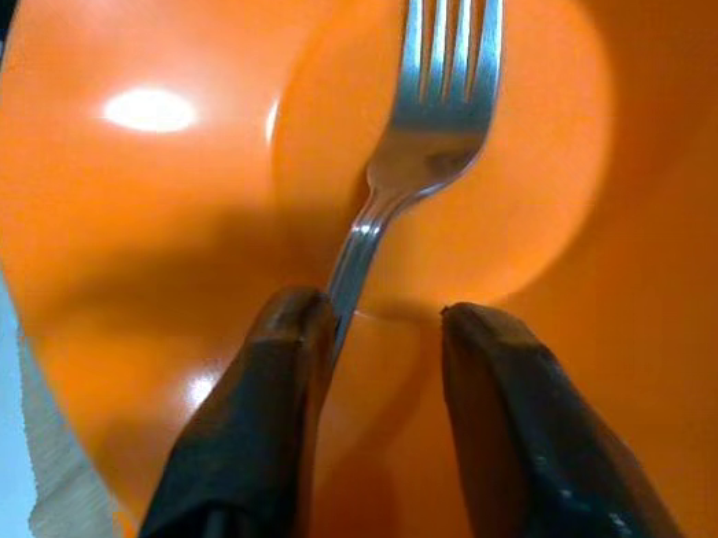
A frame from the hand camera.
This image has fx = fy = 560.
Relative to the camera, the surface at (374, 176) sits at a depth of 0.141 meters.
The depth gap between the surface at (309, 332) and the farther surface at (520, 18) is 0.047 meters.
In camera coordinates, the surface at (456, 166) has a depth of 0.133 meters.
Seen from the camera, the surface at (591, 188) lies at a depth of 0.122 meters.
The 3D distance between the surface at (374, 176) and the surface at (456, 166) comes to 0.021 meters.
